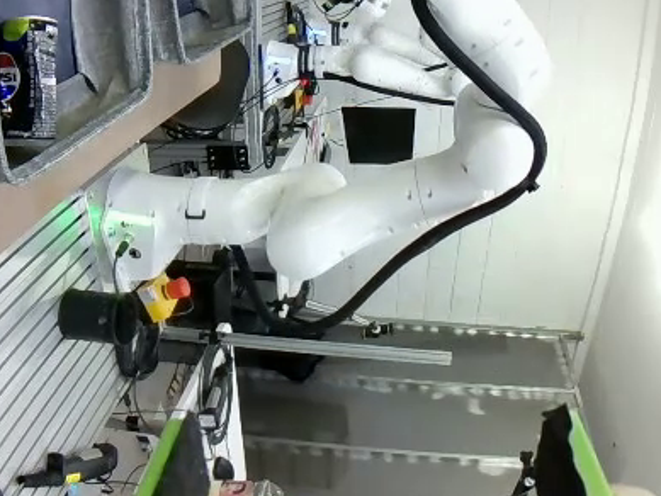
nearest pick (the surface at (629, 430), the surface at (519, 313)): the surface at (629, 430)
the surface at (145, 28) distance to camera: 62 cm
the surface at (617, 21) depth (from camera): 311 cm
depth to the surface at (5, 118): 48 cm
